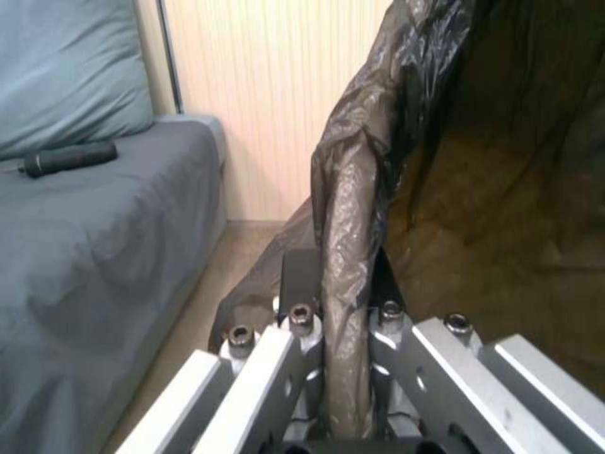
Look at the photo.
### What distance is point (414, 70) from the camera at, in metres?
0.113 metres

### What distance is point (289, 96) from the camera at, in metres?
0.896 metres

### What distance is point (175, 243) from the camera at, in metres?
0.643 metres

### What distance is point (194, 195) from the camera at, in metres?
0.729 metres

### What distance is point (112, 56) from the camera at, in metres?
0.768 metres

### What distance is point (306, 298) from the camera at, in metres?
0.113 metres

